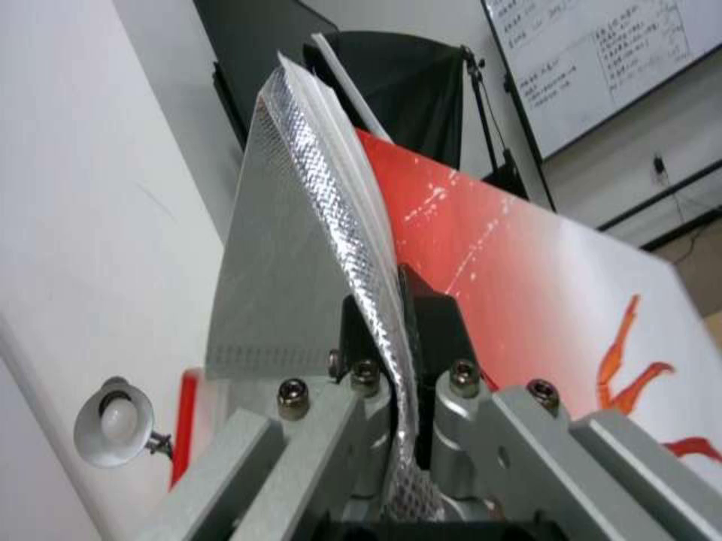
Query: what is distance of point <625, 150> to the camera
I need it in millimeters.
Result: I'd say 2341 mm.
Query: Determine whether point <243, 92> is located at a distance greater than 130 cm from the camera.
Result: No.
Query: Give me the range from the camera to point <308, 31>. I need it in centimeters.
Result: Close to 124.4 cm.
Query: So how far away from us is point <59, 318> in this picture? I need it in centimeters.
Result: Estimated at 109.5 cm.
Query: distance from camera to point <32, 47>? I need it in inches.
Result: Maybe 35.4 in.
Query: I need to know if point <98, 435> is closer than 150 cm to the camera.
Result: Yes.
